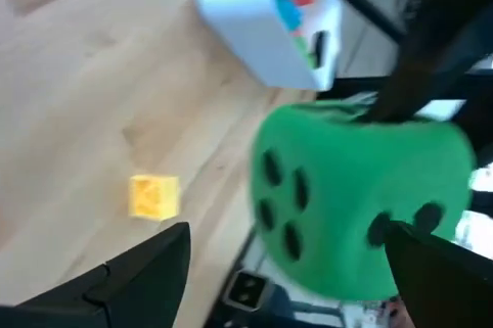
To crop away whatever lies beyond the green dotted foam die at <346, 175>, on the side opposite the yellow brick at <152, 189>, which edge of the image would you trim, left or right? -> right
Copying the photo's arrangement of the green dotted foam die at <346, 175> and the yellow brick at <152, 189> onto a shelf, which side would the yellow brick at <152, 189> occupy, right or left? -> left
